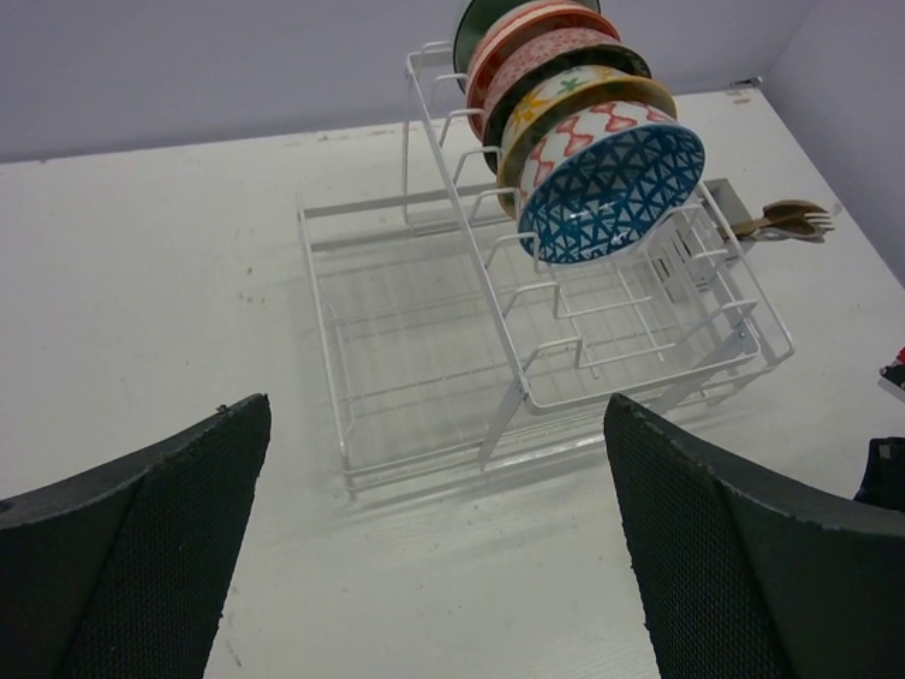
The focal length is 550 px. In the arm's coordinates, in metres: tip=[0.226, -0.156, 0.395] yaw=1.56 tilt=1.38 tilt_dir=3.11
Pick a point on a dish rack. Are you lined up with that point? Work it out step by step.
Dish rack: pixel (478, 357)
Going straight down, the gripper lands at: (401, 599)
Gap right in the picture ≈ 0.069 m
Gap up in the picture ≈ 0.237 m
Picture right, in the arm's axes = (cos(yaw), sin(yaw)) = (cos(1.56), sin(1.56)) = (0.011, 1.000)
Picture up, in the arm's axes = (-sin(yaw), cos(yaw)) = (-1.000, 0.011)
Move = gap right × picture right + gap up × picture up = 0.069 × (0.011, 1.000) + 0.237 × (-1.000, 0.011) = (-0.236, 0.072) m
New position = tip + move = (0.226, -0.156) + (-0.236, 0.072) = (-0.010, -0.084) m
Distance to move = √((-0.236)² + 0.072²) = 0.247 m
Lined up (within 0.02 m)? 0.247 ≥ 0.02, so no
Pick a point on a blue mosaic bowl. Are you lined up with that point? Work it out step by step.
Blue mosaic bowl: pixel (617, 163)
Going straight down, the gripper lands at: (401, 599)
Gap right in the picture ≈ 0.125 m
Gap up in the picture ≈ 0.237 m
Picture right, in the arm's axes = (cos(yaw), sin(yaw)) = (cos(1.56), sin(1.56)) = (0.011, 1.000)
Picture up, in the arm's axes = (-sin(yaw), cos(yaw)) = (-1.000, 0.011)
Move = gap right × picture right + gap up × picture up = 0.125 × (0.011, 1.000) + 0.237 × (-1.000, 0.011) = (-0.236, 0.128) m
New position = tip + move = (0.226, -0.156) + (-0.236, 0.128) = (-0.010, -0.028) m
Distance to move = √((-0.236)² + 0.128²) = 0.268 m
Lined up (within 0.02 m)? 0.268 ≥ 0.02, so no
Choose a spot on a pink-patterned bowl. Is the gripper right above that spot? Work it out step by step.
Pink-patterned bowl: pixel (519, 27)
Going straight down, the gripper lands at: (401, 599)
Gap right in the picture ≈ 0.051 m
Gap up in the picture ≈ 0.288 m
Picture right, in the arm's axes = (cos(yaw), sin(yaw)) = (cos(1.56), sin(1.56)) = (0.011, 1.000)
Picture up, in the arm's axes = (-sin(yaw), cos(yaw)) = (-1.000, 0.011)
Move = gap right × picture right + gap up × picture up = 0.051 × (0.011, 1.000) + 0.288 × (-1.000, 0.011) = (-0.287, 0.054) m
New position = tip + move = (0.226, -0.156) + (-0.287, 0.054) = (-0.061, -0.102) m
Distance to move = √((-0.287)² + 0.054²) = 0.292 m
Lined up (within 0.02 m)? 0.292 ≥ 0.02, so no
